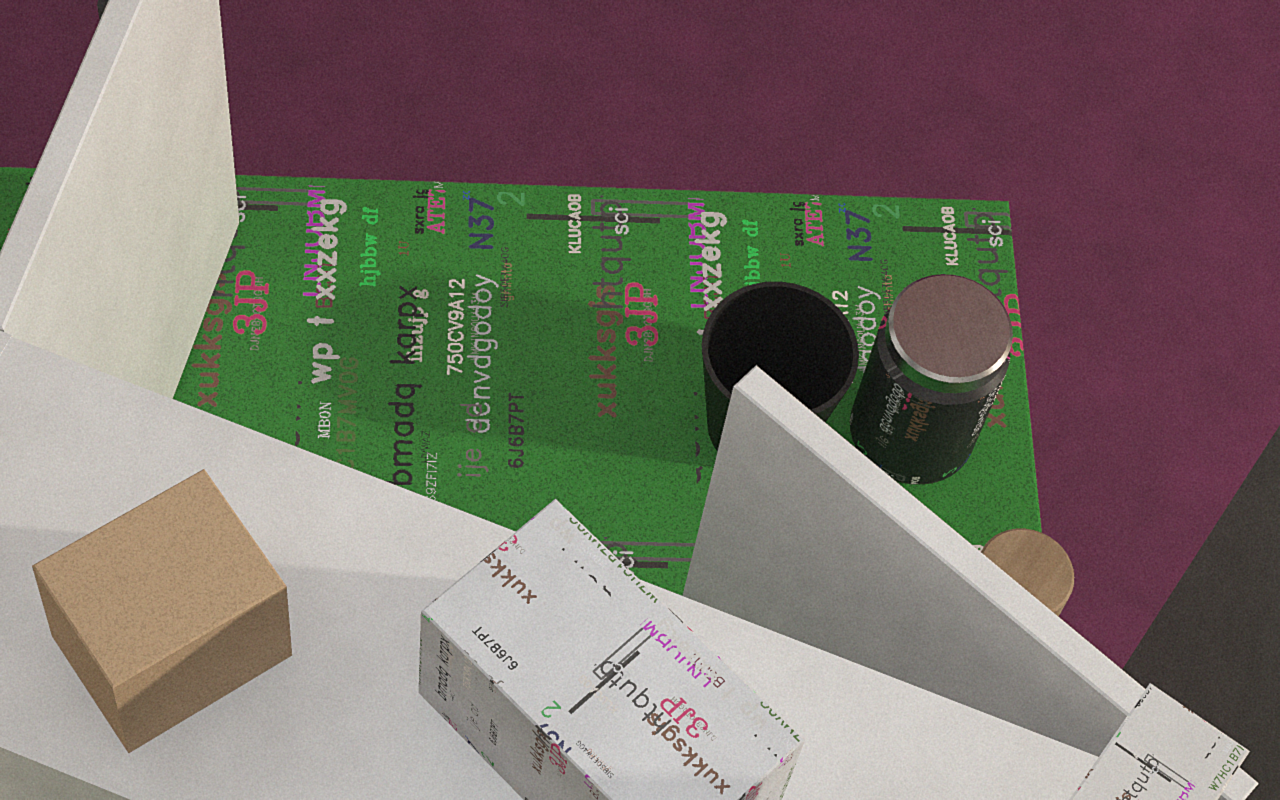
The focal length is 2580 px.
Prompt: What's the range from the camera to the jar at pixel x=931, y=378?
Response: 1.29 m

Prompt: The box at pixel x=165, y=609 — depth?
Response: 0.91 m

Prompt: Quick one: how much further out is the spot at x=475, y=85 than the cup at pixel x=780, y=346?
Response: 1.04 m

